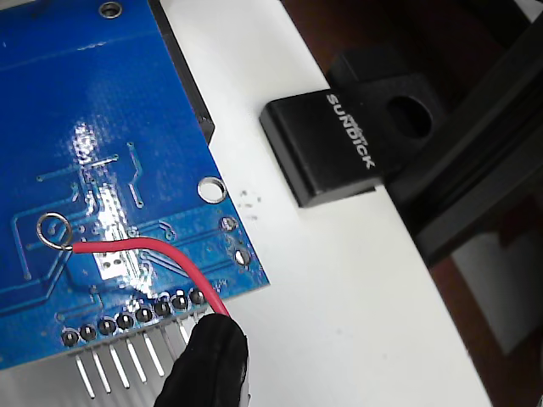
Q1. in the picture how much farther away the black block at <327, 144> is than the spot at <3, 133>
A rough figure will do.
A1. About 107 mm.

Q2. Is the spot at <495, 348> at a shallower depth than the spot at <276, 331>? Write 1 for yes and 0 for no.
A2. 0

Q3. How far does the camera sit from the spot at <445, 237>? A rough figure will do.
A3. About 251 mm.

